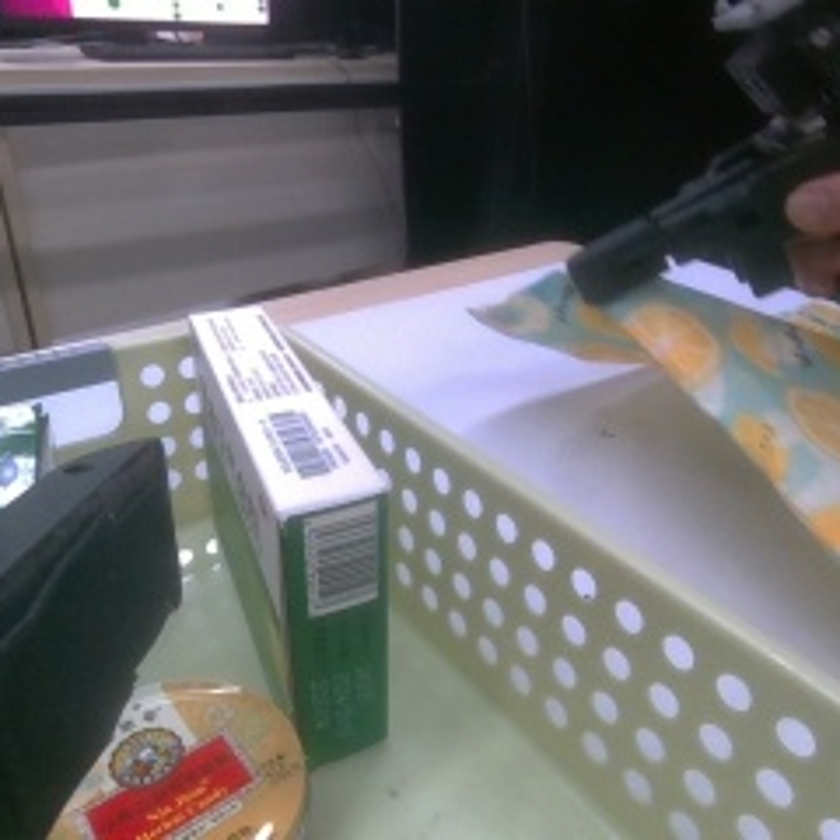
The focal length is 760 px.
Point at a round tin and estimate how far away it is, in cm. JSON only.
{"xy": [183, 771], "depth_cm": 19.3}
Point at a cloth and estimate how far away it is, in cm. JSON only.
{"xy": [820, 383], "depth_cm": 34.6}
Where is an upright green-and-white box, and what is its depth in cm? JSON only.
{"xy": [288, 509], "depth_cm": 18.0}
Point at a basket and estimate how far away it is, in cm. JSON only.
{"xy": [610, 645], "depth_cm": 19.6}
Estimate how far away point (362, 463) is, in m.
0.197
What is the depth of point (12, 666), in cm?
6.2
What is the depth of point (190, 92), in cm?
114.2
